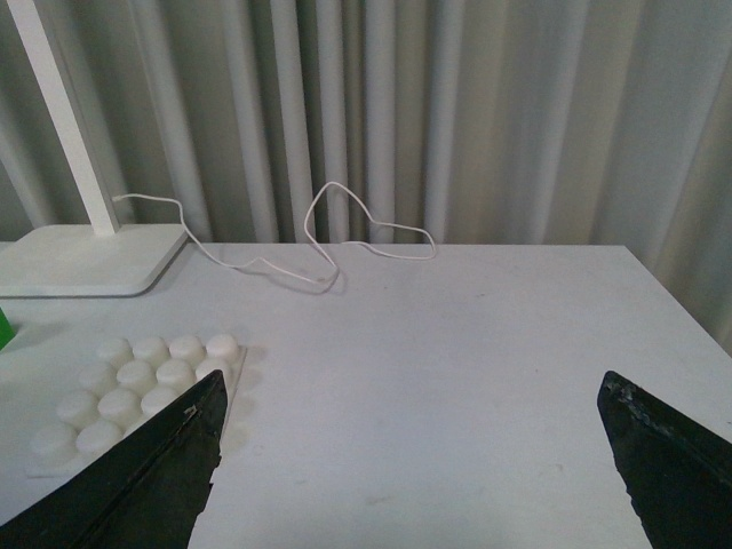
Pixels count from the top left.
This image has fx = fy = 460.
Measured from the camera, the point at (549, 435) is 337 mm away.
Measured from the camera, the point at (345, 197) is 598 mm away.
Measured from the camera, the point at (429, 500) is 294 mm away.
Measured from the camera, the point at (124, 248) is 568 mm away.
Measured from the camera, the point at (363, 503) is 293 mm away.
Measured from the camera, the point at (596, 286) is 513 mm away.
